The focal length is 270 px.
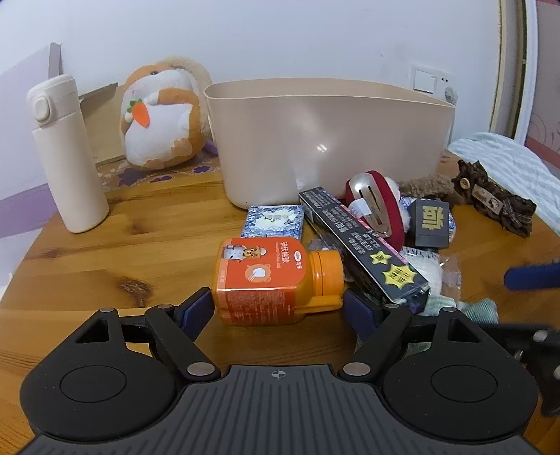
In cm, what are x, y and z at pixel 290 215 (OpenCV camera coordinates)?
(1.0, -1.0, 23.5)

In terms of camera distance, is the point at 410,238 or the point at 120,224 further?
the point at 120,224

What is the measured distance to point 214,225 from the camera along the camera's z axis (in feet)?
0.846

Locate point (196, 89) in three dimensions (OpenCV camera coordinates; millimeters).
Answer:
(-122, -201, 335)

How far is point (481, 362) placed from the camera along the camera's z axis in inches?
1.99

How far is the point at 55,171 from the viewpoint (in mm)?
200

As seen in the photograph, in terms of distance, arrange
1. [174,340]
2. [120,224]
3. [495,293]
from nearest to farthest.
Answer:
1. [174,340]
2. [495,293]
3. [120,224]

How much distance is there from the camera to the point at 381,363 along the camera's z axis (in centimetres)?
6.2

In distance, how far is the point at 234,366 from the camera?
0.062m

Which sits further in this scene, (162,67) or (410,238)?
(162,67)

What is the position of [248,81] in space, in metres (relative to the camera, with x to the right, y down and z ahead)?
(-0.048, -0.219, 0.352)

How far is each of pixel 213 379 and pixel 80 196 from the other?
278 mm

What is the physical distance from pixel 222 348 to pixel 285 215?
5.02 inches

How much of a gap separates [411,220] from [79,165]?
1.096ft

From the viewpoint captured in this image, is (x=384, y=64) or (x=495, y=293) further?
(x=384, y=64)

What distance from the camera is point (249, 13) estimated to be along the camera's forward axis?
0.383 metres

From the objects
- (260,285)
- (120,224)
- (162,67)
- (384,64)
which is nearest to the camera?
(260,285)

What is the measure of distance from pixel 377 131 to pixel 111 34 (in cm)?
52.6

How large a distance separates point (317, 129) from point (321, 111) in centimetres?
1.7

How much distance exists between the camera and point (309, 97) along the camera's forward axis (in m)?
0.198

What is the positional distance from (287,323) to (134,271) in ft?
0.462

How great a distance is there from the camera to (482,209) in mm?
269

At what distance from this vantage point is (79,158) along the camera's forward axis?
21.7cm
